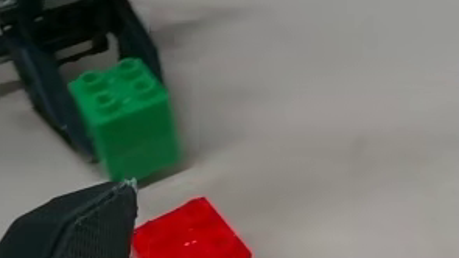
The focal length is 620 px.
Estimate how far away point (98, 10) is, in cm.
29.2
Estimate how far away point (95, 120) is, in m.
0.237
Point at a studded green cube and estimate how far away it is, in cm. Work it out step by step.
Pixel: (123, 104)
Edges: (109, 68), (152, 173)
Size in pixels = √((152 − 109)² + (173 − 68)²) = 113 px
Actual size ≈ 4.7 cm
Depth = focal length × actual size ÷ size in pixels = 620 × 4.7 ÷ 113 = 25.8 cm
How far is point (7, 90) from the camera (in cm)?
29.8
